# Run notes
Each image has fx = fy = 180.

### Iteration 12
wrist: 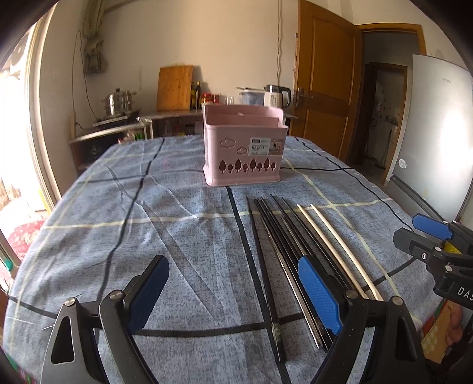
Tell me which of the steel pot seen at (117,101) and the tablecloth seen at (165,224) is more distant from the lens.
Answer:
steel pot
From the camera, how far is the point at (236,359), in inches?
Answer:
4
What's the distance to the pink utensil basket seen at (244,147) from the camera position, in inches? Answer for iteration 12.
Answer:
12
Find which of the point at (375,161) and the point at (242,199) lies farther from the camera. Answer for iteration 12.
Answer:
point at (375,161)

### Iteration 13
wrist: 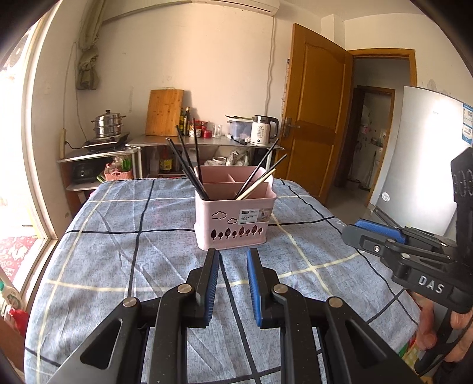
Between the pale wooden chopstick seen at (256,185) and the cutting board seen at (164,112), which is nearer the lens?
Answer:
pale wooden chopstick
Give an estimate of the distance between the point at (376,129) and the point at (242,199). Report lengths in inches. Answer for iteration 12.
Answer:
150
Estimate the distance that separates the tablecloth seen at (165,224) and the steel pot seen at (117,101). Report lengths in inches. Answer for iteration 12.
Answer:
56
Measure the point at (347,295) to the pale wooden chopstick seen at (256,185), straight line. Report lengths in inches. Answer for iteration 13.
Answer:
11
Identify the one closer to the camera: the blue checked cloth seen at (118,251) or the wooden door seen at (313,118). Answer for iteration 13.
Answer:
blue checked cloth
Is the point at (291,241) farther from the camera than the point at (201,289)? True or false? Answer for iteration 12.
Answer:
True.
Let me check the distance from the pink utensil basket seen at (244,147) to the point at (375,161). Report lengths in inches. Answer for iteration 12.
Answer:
152
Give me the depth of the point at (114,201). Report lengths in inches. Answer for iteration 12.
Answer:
11
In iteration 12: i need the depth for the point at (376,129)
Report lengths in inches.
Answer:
98
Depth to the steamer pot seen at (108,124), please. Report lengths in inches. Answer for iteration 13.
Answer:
41
